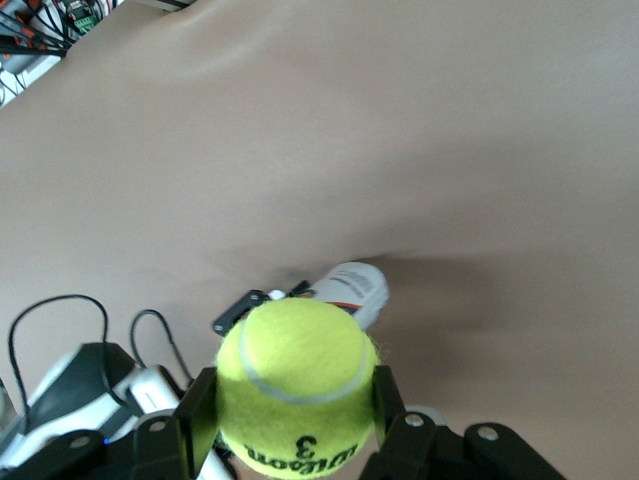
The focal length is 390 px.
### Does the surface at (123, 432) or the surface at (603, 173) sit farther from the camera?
The surface at (123, 432)

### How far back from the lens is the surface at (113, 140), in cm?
60 cm

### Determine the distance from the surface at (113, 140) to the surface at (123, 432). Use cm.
42 cm

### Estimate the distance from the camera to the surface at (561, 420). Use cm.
40 cm

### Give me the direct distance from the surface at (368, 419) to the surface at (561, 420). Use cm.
37 cm

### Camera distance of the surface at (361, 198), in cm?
43 cm

